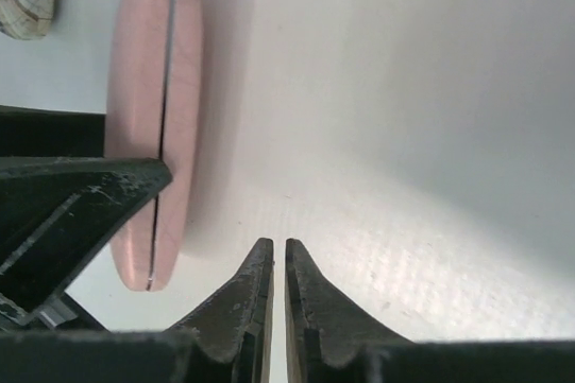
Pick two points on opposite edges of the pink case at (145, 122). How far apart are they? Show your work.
Real span ≈ 4.4 cm
Opposite edges: (106, 119), (198, 126)
Span in pixels = √((198 − 106)² + (126 − 119)²) = 92 px
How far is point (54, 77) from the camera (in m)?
0.323
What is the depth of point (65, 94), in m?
0.318
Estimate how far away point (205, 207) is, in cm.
24.5
